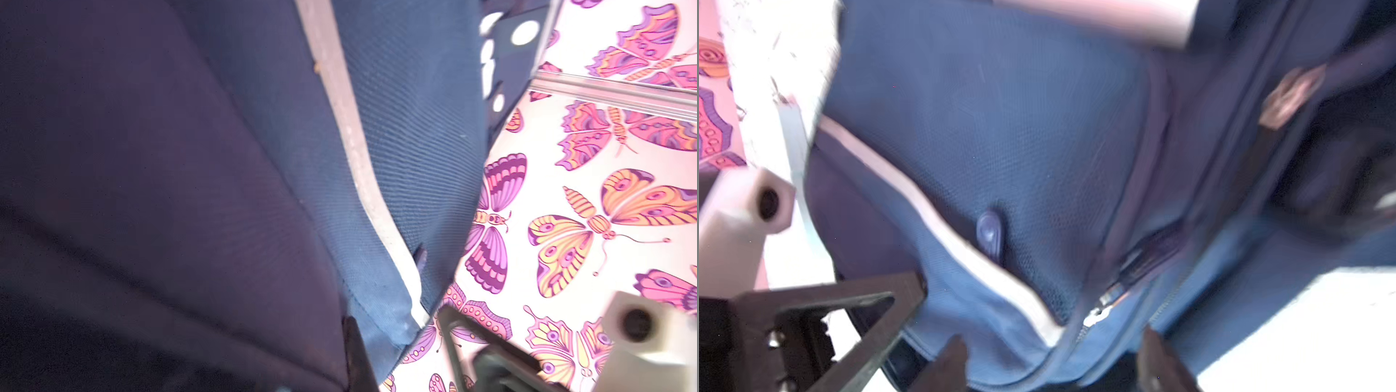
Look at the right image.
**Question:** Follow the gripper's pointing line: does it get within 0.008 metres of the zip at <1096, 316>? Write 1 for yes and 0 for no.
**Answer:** 0

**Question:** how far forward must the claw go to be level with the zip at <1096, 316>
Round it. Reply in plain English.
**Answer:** Only counting the approach direction, the zip at <1096, 316> is forward of the fingertip plane by 2 centimetres.

